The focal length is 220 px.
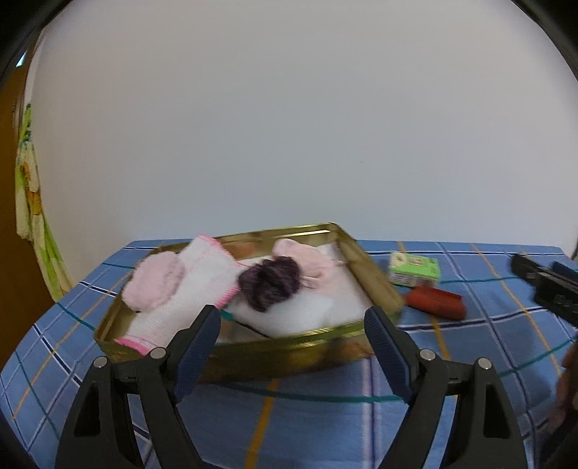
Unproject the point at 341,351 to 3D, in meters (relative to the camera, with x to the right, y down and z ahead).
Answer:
(0.038, 0.078, 0.150)

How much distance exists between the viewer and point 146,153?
353 millimetres

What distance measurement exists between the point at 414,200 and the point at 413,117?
0.14 m

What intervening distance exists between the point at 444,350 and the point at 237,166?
376 mm

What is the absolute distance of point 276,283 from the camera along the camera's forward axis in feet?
0.59

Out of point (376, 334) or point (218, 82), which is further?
point (218, 82)

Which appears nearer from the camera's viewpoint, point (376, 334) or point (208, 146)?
point (376, 334)

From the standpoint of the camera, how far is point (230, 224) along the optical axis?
394 mm

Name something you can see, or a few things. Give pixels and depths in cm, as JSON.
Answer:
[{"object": "red roll", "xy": [435, 303], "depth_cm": 18.4}, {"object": "dark purple yarn ball", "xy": [269, 280], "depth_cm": 18.0}, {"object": "gold tin tray", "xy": [376, 278], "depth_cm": 20.3}]

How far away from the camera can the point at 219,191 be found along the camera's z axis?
1.206 feet

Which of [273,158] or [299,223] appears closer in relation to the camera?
[273,158]

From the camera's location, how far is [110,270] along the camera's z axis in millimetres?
332

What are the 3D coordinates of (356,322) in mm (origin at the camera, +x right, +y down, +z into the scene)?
(46, 53, 145)

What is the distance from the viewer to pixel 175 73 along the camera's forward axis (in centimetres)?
26.7

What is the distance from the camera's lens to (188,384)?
0.218ft

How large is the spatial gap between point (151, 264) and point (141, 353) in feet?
0.37

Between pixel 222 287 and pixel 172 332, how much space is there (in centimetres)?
7.1

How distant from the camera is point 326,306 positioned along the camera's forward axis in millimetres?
183
